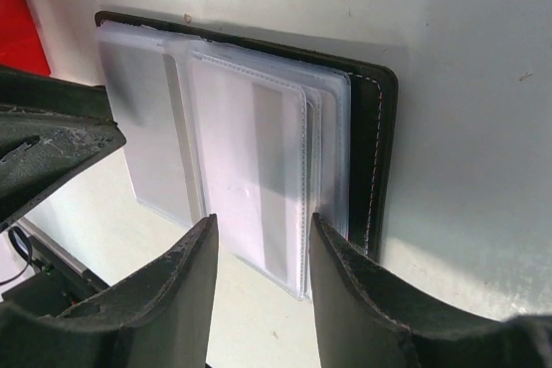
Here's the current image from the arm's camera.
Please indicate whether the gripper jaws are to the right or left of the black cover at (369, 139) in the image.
left
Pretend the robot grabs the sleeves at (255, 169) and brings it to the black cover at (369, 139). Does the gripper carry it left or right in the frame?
right
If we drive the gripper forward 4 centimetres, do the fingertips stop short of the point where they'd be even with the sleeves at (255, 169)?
no
